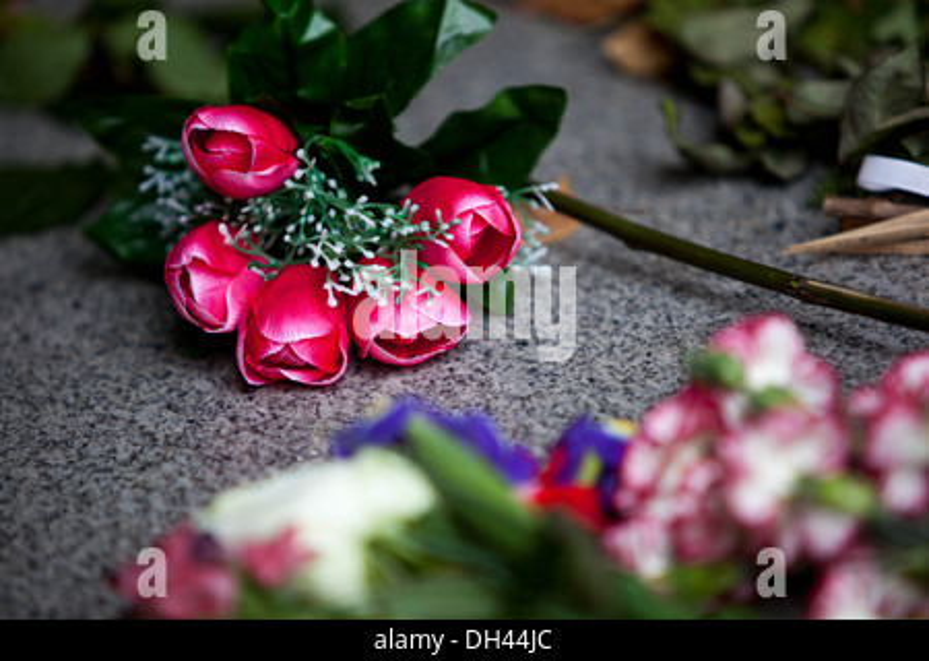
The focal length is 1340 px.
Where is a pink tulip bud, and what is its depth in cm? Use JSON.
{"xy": [238, 149], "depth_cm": 51.3}
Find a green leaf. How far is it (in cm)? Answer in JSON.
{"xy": [498, 137], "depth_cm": 55.9}
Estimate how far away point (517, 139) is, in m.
0.556
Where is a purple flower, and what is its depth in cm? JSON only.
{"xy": [455, 426], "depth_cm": 44.5}
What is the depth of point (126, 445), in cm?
50.3
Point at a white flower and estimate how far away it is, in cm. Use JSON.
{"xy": [327, 517], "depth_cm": 38.0}
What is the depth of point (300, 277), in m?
0.519
